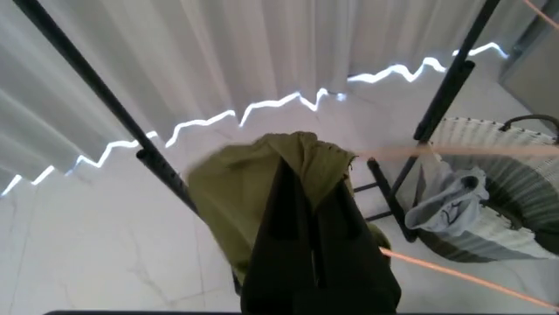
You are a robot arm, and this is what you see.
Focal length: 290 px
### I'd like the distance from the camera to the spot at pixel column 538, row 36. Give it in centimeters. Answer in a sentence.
In camera coordinates, the spot at pixel column 538, row 36 has a depth of 133 cm.

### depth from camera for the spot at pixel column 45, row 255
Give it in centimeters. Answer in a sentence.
The camera sees the spot at pixel column 45, row 255 at a depth of 127 cm.

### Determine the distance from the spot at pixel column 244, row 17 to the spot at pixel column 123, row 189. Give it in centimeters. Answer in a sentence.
Measured point to point, the spot at pixel column 244, row 17 and the spot at pixel column 123, row 189 are 101 cm apart.

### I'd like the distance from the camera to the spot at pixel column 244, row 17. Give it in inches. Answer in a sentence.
Along the camera's viewing axis, the spot at pixel column 244, row 17 is 45 in out.

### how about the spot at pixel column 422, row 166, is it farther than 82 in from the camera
nope

